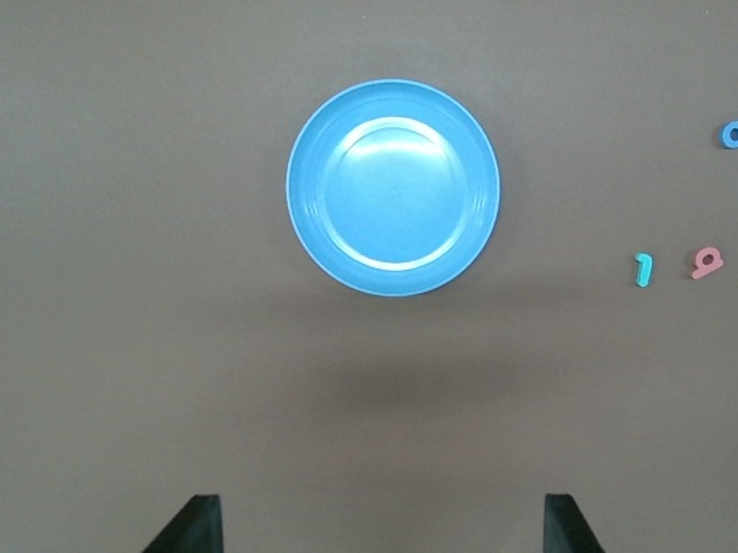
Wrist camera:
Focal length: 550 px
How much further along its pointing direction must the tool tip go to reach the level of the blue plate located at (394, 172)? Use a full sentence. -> The axial distance from the jaws to the blue plate located at (394, 172) is 0.369 m.
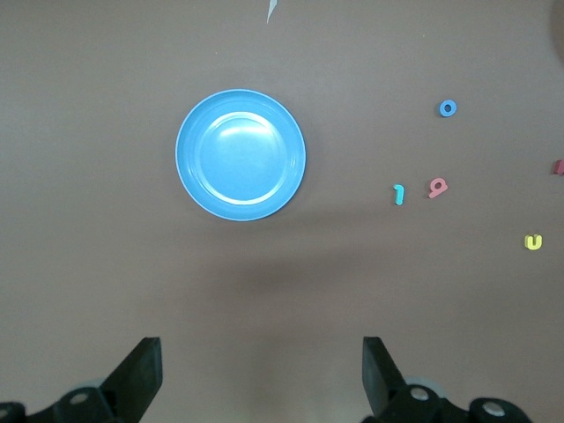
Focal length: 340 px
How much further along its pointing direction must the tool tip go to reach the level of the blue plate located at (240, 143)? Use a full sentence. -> The axial distance from the jaws to the blue plate located at (240, 143) is 0.380 m.
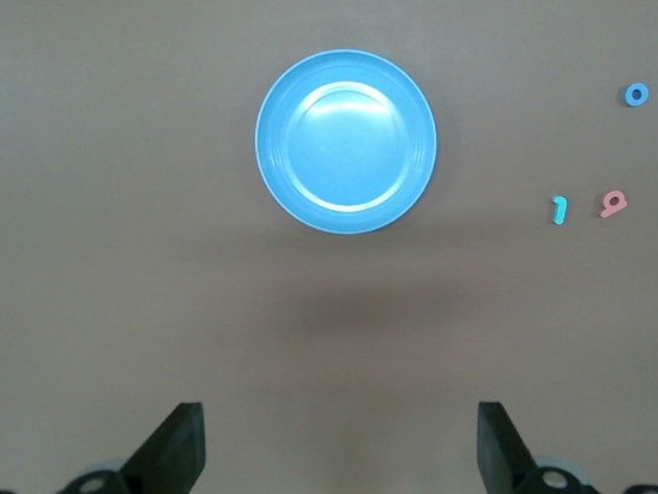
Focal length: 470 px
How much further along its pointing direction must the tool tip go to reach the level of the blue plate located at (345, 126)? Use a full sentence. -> The axial distance from the jaws to the blue plate located at (345, 126) is 0.368 m.
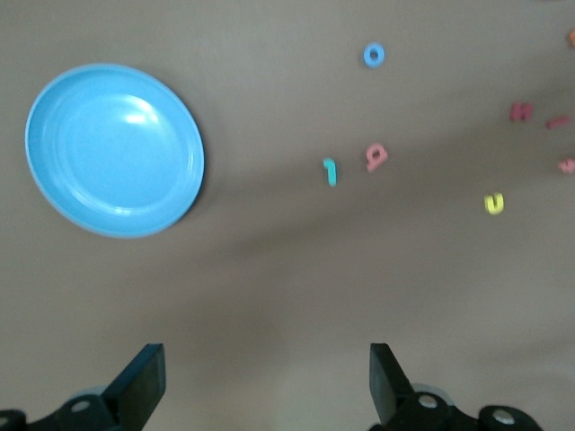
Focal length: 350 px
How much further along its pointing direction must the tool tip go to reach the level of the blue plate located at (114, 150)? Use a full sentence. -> The axial distance from the jaws to the blue plate located at (114, 150) is 0.265 m.
